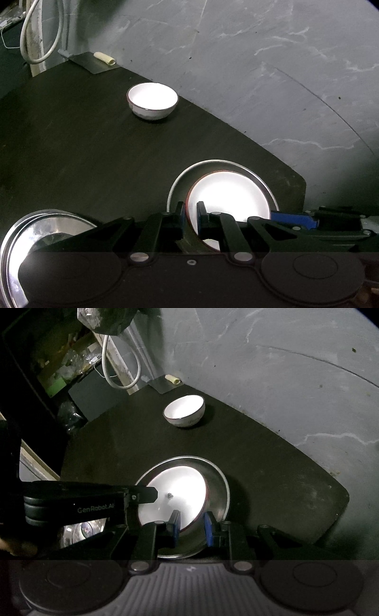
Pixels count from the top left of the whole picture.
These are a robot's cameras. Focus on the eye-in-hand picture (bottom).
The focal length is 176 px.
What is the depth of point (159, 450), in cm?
33.5
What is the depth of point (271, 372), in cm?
20.1
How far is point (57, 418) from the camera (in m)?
1.389
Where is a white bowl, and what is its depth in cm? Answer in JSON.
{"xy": [185, 410], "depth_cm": 35.6}
